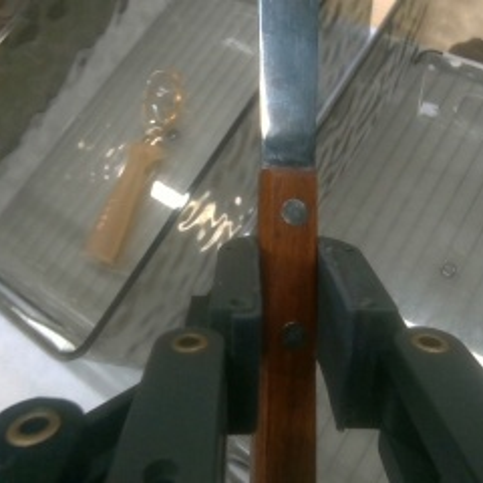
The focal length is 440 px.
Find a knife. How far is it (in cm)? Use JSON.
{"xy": [284, 437], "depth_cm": 8.7}
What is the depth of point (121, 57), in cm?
31.4
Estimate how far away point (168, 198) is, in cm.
26.8
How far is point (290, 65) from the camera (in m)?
0.09
